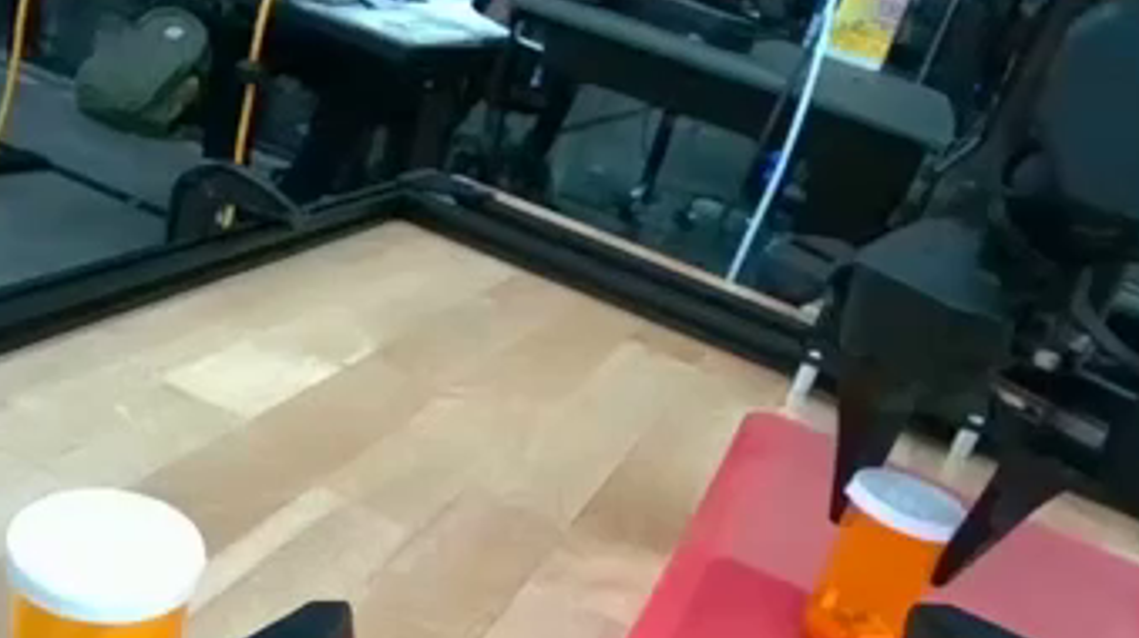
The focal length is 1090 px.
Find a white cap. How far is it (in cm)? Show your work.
Location: (105, 552)
Opposite edges: (8, 555), (206, 555)
Size in the image = 206 − 8 = 198 px
Physical size ≈ 4.4 cm
Distance = focal length × physical size / size in the image = 1090 × 4.4 / 198 = 24.2 cm
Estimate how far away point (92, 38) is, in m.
3.611
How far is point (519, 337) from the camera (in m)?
0.637
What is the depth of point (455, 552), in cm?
41.6
